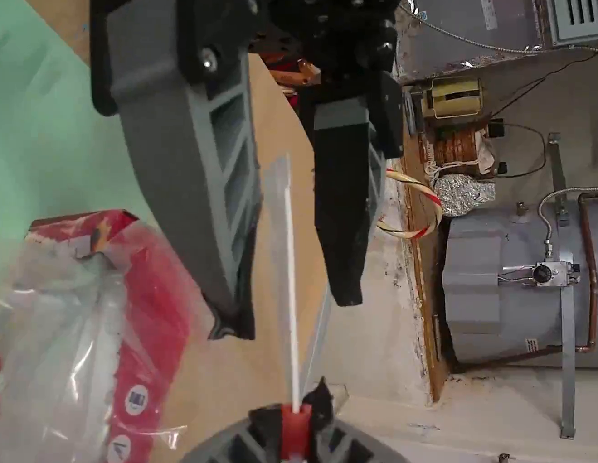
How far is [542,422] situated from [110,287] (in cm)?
163.1

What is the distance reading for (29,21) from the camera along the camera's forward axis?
0.228 meters

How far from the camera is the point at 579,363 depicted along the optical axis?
148.8cm

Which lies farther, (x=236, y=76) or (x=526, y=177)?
(x=526, y=177)

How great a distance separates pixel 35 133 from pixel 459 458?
151.1cm

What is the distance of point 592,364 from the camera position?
1461mm

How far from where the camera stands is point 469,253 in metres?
1.524

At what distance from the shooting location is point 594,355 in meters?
1.392

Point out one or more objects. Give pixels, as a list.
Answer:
- zipper (289, 285)

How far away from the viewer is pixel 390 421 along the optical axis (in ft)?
5.150

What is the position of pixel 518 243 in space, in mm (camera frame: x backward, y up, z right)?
(-1469, -26, 745)

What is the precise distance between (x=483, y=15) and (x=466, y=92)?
23.8 centimetres

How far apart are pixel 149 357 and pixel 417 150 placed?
142.0cm

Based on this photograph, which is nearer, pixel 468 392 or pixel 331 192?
pixel 331 192

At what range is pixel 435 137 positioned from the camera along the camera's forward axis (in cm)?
164.0

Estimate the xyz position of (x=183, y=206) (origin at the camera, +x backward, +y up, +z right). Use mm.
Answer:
(-114, 7, -30)

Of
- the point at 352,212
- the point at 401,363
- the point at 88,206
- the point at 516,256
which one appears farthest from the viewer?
the point at 401,363

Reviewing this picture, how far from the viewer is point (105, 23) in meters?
0.115
